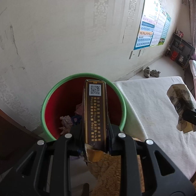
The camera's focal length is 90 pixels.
At what distance from the camera does the stained cream wall at <66, 37> appear (centimetres)?
=> 30.1
At what distance from the camera does the dark brown cigarette box at <95, 111> appear (centimetres)?
=> 8.4
At what distance from the camera does pixel <119, 142> appear (centimetres)?
=> 7.2
